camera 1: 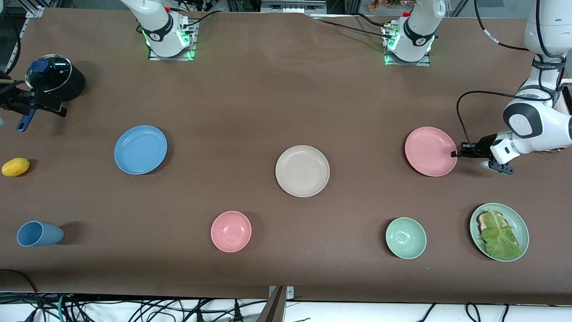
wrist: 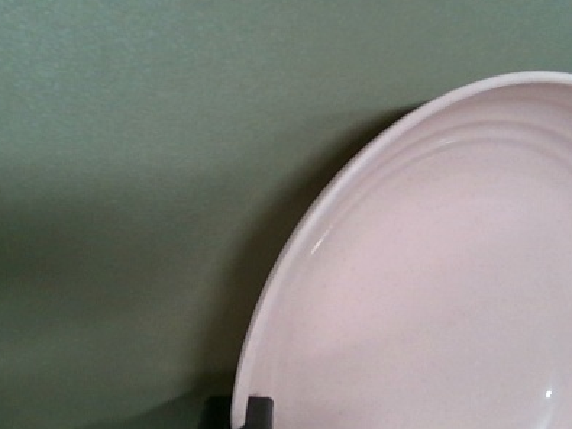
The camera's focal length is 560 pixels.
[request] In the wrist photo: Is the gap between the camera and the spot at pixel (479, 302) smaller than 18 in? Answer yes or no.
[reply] yes
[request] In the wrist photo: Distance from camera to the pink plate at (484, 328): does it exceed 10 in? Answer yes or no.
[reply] no
